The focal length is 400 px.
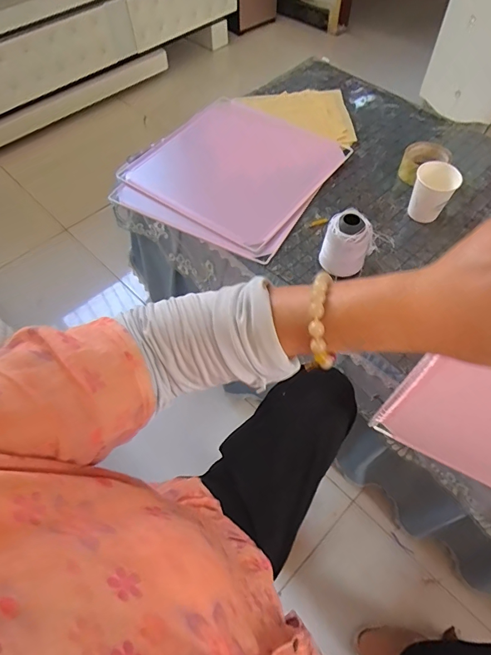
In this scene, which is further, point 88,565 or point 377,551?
point 377,551

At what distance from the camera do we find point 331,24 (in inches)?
88.10

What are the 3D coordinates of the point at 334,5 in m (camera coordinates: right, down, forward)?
(0.476, -1.724, 2.161)

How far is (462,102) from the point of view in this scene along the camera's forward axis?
1.575m

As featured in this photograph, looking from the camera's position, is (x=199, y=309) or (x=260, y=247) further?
(x=260, y=247)

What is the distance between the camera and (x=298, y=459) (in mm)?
534

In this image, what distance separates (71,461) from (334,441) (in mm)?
405

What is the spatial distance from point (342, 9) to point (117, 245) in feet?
6.106

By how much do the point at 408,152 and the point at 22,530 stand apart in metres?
0.876

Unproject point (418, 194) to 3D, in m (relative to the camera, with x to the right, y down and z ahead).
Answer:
(0.313, -0.241, 0.728)

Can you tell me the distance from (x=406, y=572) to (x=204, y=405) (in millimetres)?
554

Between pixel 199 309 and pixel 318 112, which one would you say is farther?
pixel 318 112

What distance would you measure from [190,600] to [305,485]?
346mm

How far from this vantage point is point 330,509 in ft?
2.926

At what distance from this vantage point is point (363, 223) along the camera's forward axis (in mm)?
615

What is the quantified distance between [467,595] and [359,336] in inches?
32.28

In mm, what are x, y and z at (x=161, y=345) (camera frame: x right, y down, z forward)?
(-63, 13, 300)

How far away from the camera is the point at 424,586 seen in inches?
31.84

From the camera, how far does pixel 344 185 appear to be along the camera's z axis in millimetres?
801

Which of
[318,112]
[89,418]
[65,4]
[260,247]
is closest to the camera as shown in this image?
[89,418]

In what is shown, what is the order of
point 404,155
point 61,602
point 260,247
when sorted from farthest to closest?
point 404,155 → point 260,247 → point 61,602

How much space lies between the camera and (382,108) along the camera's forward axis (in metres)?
0.953

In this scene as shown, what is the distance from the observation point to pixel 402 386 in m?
0.404
